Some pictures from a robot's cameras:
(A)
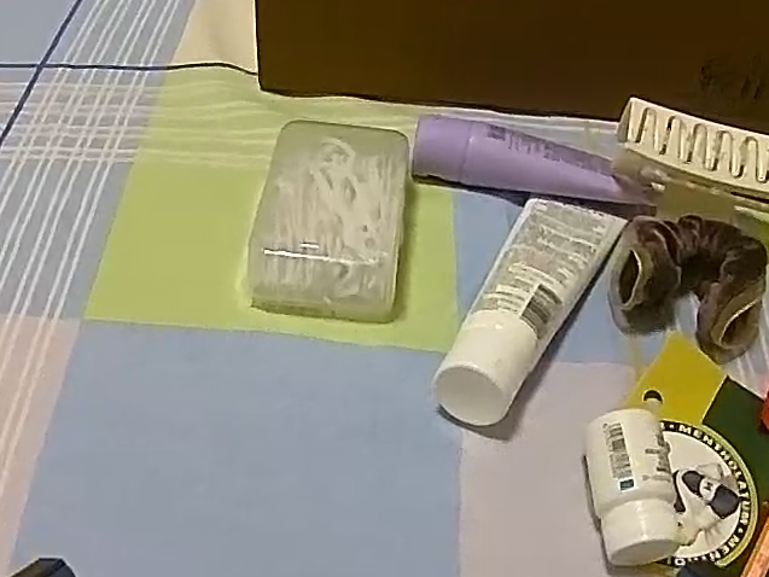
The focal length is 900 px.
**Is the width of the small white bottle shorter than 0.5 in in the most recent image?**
nope

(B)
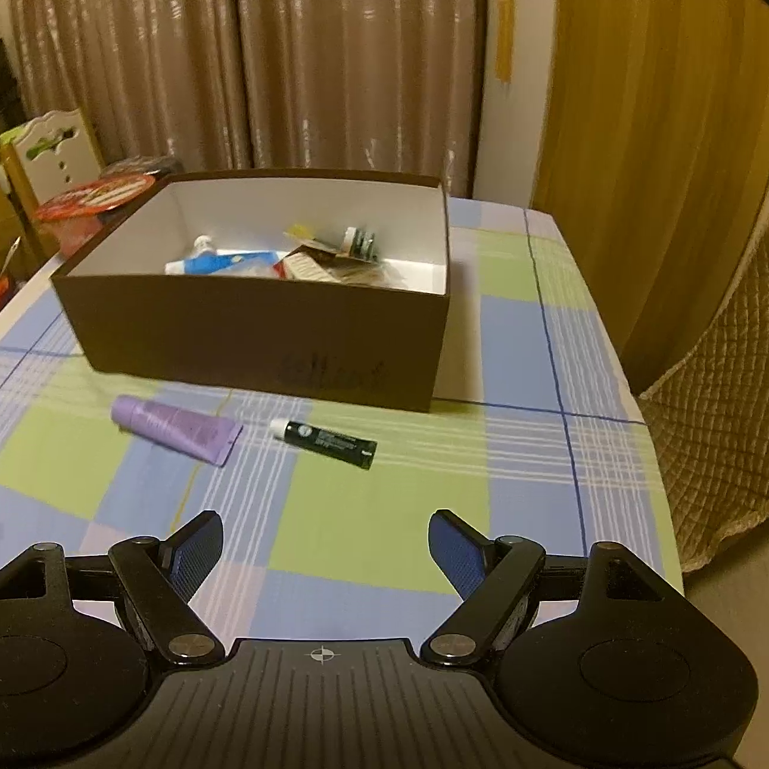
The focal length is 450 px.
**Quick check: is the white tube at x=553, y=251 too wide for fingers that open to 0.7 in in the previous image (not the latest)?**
yep

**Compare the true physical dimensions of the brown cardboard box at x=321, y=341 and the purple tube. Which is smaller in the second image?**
purple tube

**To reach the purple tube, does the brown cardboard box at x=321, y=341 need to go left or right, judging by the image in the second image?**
left

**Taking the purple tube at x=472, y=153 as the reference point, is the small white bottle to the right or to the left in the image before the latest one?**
right

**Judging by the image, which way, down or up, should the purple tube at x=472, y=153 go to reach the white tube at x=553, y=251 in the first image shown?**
down

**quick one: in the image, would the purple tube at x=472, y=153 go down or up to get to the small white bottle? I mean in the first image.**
down

